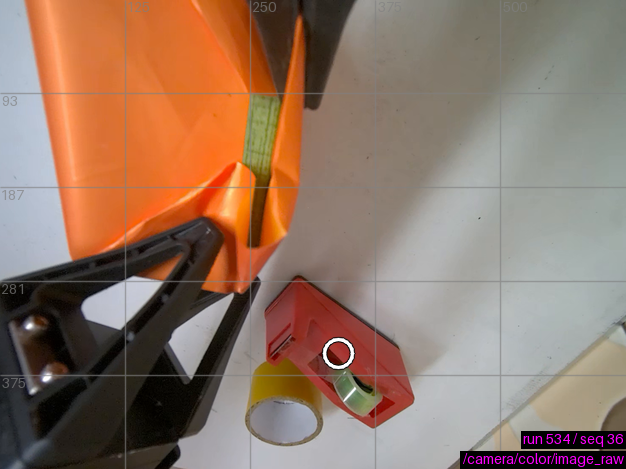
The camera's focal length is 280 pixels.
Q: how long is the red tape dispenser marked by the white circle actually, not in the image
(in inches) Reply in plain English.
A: Measured along its longest side, the red tape dispenser marked by the white circle is about 6.4 inches.
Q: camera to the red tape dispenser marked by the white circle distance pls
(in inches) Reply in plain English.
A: The distance between the lens and the red tape dispenser marked by the white circle is 10.1 inches.
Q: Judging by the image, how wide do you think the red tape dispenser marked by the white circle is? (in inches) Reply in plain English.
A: The width of the red tape dispenser marked by the white circle is 3.0 inches.
